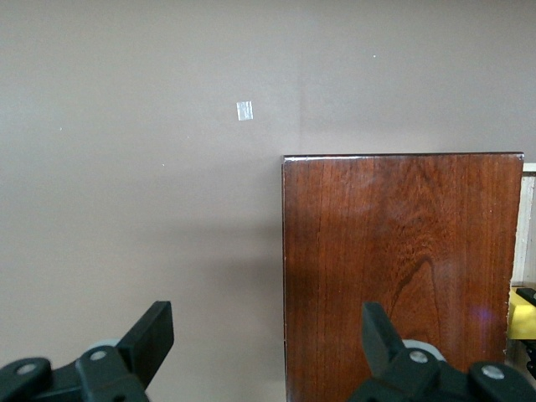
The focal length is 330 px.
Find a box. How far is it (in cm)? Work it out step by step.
Pixel: (402, 268)
Edge pixels: (283, 279), (511, 276)
Size in pixels = √((511 − 283)² + (279 − 276)²) = 228 px
True size ≈ 25.5 cm
Distance = focal length × true size ÷ size in pixels = 330 × 25.5 ÷ 228 = 36.9 cm
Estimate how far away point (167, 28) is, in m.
0.518
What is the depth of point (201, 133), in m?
0.545
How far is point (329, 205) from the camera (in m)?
0.350
